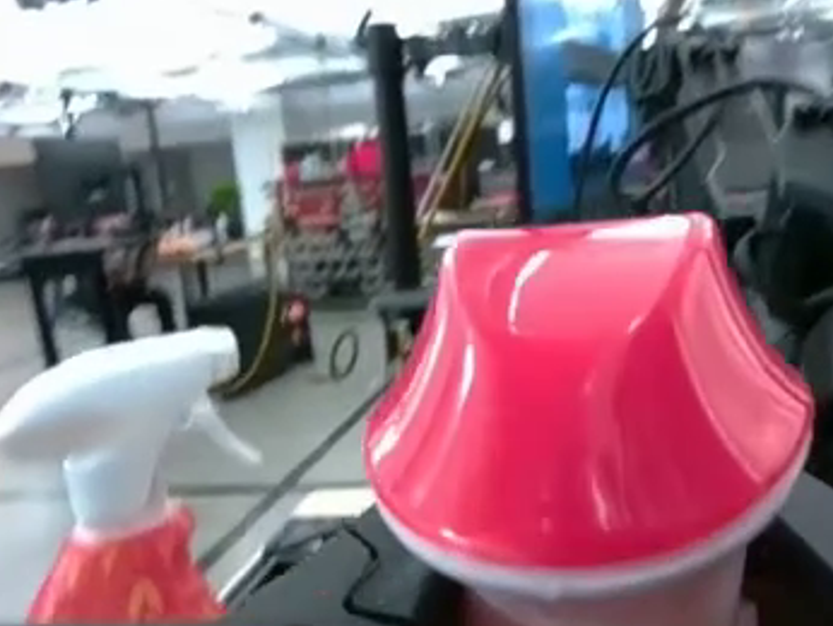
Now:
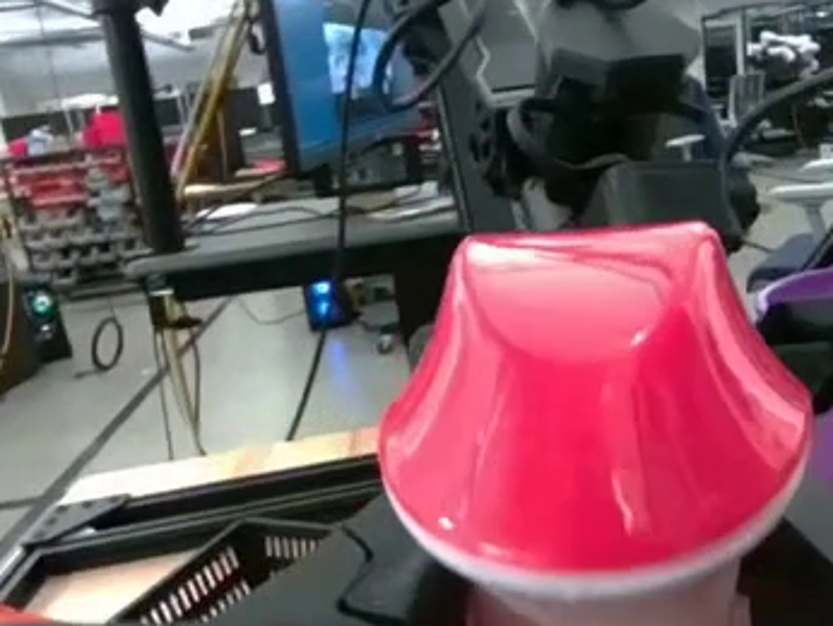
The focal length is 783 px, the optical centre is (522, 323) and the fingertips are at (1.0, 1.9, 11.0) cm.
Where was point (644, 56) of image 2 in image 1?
out of view
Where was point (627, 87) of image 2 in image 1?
out of view
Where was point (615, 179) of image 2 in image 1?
out of view
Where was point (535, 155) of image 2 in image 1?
[759, 283]
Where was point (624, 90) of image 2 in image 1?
out of view
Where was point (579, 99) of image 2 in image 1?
[811, 228]
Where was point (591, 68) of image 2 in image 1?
[824, 200]
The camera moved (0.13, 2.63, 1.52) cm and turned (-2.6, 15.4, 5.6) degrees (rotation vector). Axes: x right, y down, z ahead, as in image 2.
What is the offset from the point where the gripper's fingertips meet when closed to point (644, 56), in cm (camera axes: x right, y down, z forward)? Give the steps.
Match in image 1: out of view, so can't triangulate
Depth by eye ≈ 30.2 cm
Right of the camera = (x - centre x) × depth / focal length = (644 - 522) × 30.2 / 783 = 4.7 cm
Down from the camera = (y - centre y) × depth / focal length = (56 - 323) × 30.2 / 783 = -10.3 cm
Offset = (right, down, depth) - fingertips = (4.7, -10.3, 30.2) - (1.0, 1.9, 11.0) = (3.7, -12.2, 19.2) cm
Would closing now pinch that exact spot? no
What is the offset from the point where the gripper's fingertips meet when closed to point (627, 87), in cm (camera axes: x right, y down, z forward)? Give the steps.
Match in image 1: out of view, so can't triangulate
Depth by eye ≈ 30.8 cm
Right of the camera = (x - centre x) × depth / focal length = (627 - 522) × 30.8 / 783 = 4.1 cm
Down from the camera = (y - centre y) × depth / focal length = (87 - 323) × 30.8 / 783 = -9.3 cm
Offset = (right, down, depth) - fingertips = (4.1, -9.3, 30.8) - (1.0, 1.9, 11.0) = (3.1, -11.2, 19.8) cm
Would closing now pinch that exact spot? no
